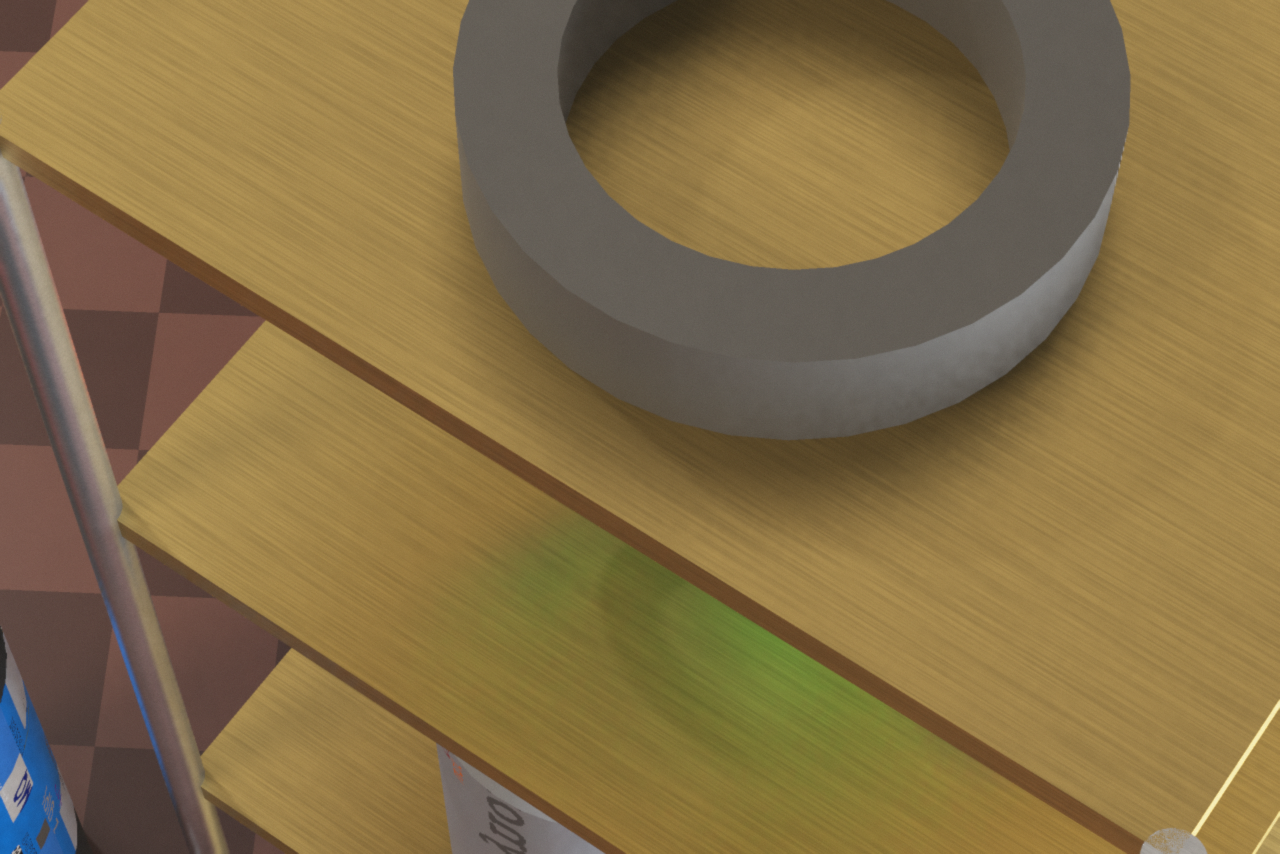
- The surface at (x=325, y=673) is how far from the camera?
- From the viewpoint of this photo, the surface at (x=325, y=673) is 78.5 cm away.
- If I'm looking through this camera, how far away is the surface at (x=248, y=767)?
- The z-distance from the camera to the surface at (x=248, y=767) is 77.2 cm.
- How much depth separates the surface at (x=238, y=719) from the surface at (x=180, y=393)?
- Relative to the camera, the surface at (x=180, y=393) is deeper than the surface at (x=238, y=719) by 21.8 cm.
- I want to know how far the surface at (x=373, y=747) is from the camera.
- The surface at (x=373, y=747) sits 77.4 cm from the camera.
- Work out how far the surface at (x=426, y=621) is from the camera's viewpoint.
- The surface at (x=426, y=621) appears at a camera distance of 63.7 cm.
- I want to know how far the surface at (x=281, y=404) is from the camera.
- The estimated depth of the surface at (x=281, y=404) from the camera is 66.3 cm.
